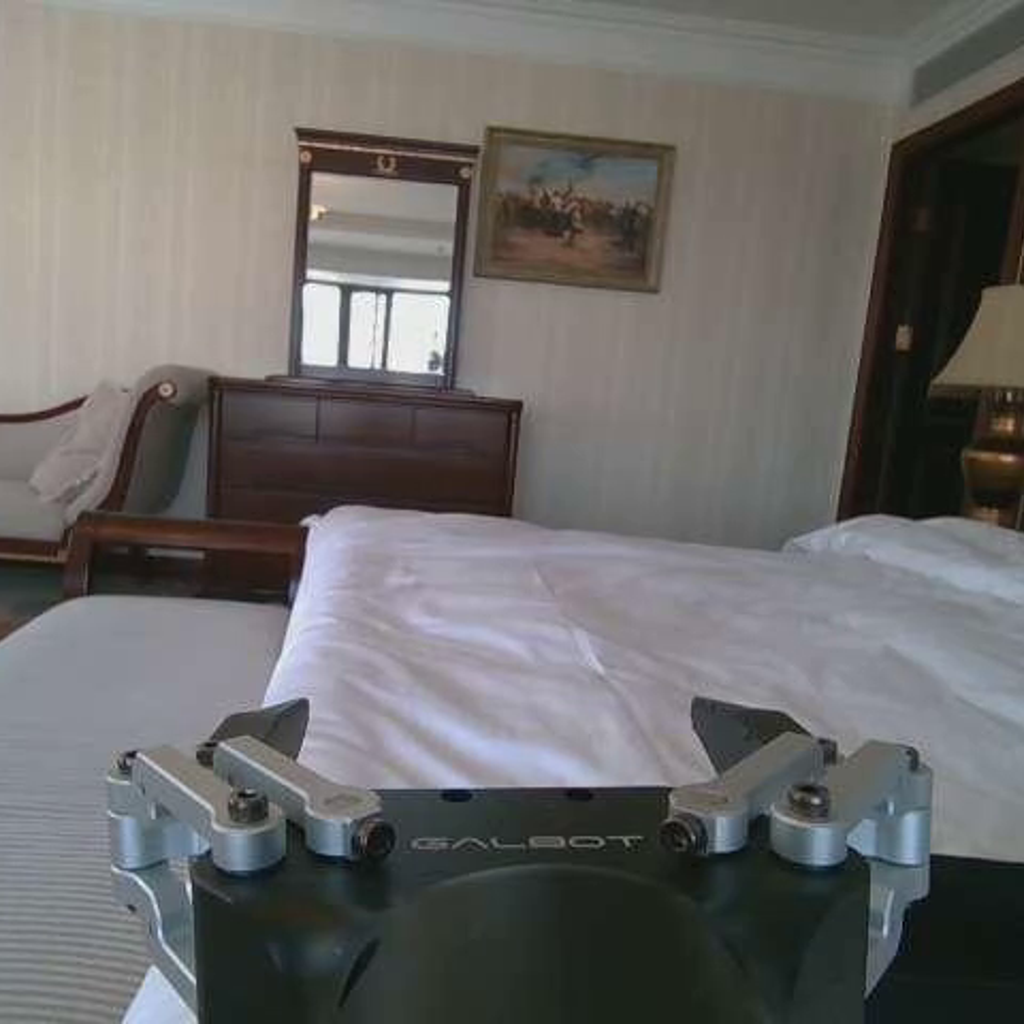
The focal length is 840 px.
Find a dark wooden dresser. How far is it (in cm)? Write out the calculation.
Position in the image: (304, 449)
Edges: (211, 447), (514, 459)
Apparent size = sqrt((514 - 211)**2 + (459 - 447)**2) = 303 px
Physical size ~ 112.2 cm
Distance = focal length * physical size / apparent size = 840 * 112.2 / 303 = 311.0 cm
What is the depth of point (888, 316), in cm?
356.6
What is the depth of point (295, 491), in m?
3.13
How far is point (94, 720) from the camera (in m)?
1.02
